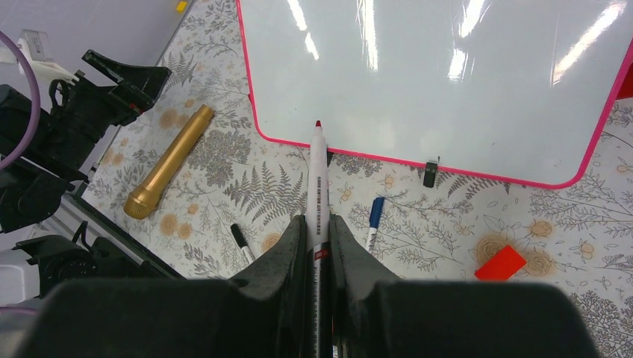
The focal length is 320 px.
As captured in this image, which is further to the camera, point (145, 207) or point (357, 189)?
point (145, 207)

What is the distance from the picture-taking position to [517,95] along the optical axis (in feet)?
1.086

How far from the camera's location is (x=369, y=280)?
0.076 m

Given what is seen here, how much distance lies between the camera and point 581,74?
300 mm

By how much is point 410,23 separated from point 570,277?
0.319 metres

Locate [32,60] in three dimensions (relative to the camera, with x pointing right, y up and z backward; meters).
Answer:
(-0.362, 0.154, -0.403)

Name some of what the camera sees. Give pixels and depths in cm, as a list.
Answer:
- red marker [317,171]: 14.8 cm

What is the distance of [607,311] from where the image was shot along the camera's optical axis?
32.1 cm

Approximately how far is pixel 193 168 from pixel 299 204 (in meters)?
0.227

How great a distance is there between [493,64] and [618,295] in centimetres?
26.5

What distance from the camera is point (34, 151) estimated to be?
1.311 feet

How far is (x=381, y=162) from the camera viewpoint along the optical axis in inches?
17.87

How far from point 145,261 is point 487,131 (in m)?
0.560

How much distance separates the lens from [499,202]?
1.262 feet

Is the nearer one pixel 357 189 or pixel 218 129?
pixel 357 189

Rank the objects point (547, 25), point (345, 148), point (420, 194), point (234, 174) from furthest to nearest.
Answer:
1. point (234, 174)
2. point (345, 148)
3. point (420, 194)
4. point (547, 25)

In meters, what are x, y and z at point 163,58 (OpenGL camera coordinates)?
(-0.344, 0.273, -0.705)

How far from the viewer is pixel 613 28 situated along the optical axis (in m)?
0.275
